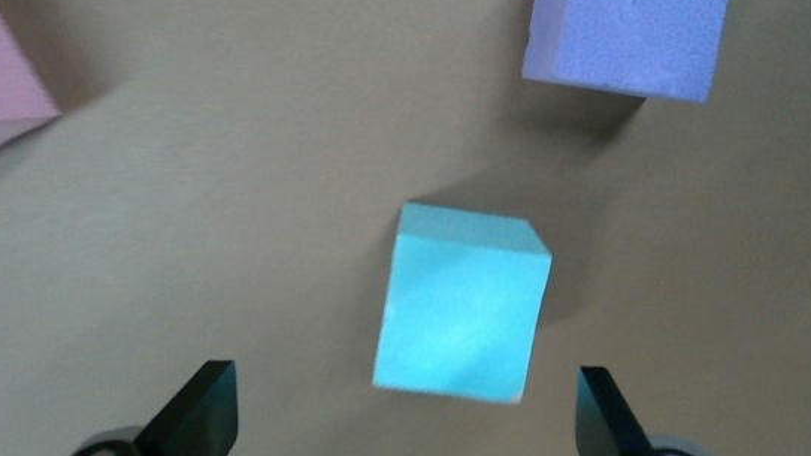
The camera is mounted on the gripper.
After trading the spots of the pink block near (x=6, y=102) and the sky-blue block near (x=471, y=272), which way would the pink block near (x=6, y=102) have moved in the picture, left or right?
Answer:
right
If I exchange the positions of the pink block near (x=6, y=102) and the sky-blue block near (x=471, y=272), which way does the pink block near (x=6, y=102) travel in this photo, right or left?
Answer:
right
